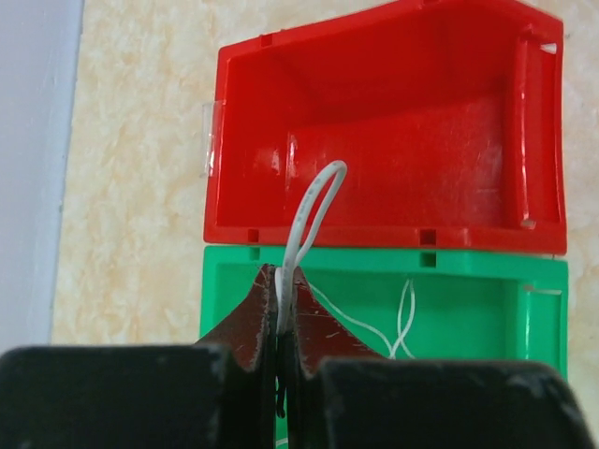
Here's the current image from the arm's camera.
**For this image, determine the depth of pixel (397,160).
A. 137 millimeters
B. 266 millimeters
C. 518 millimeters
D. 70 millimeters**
B.

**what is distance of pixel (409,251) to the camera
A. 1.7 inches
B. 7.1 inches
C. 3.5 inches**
B.

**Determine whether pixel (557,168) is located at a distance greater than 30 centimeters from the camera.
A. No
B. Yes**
A.

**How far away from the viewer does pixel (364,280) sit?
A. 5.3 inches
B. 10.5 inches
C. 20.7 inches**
B.

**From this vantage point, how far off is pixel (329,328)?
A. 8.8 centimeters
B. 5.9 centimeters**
A.

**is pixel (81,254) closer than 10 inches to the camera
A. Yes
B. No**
B.

